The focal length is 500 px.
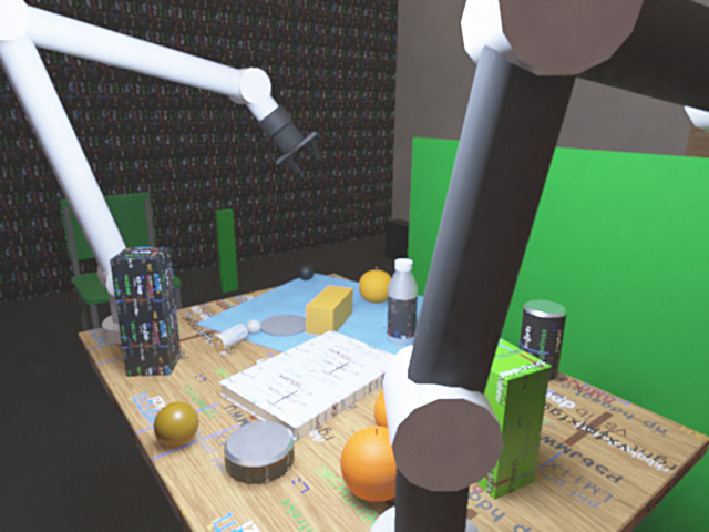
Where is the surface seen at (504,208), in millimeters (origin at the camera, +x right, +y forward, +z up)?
(103, 342, 39)

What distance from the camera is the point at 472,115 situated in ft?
1.14

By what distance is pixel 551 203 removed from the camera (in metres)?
1.11

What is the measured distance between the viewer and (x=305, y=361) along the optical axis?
827mm

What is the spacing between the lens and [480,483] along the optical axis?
1.928 ft

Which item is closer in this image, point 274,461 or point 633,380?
point 274,461

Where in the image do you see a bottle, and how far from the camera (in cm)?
(402, 305), 90.6 cm

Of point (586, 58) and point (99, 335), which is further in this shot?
point (99, 335)

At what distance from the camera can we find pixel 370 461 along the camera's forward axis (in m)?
0.54

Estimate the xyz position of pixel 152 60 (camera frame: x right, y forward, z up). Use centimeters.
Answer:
(-35.8, 88.5, 36.3)

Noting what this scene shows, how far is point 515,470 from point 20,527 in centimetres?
173.6

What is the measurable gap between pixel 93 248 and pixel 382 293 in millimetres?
572

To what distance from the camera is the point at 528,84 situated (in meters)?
0.32

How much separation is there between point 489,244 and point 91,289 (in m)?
2.43

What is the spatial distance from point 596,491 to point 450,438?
1.051ft

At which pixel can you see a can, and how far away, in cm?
(259, 452), 59.2 cm

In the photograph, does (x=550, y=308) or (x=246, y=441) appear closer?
(x=246, y=441)

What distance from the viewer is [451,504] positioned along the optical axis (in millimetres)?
420

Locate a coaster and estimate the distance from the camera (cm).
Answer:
(284,325), 100.8 cm

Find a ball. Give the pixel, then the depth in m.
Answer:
[176, 423], 0.630 m

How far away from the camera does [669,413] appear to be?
0.99 m
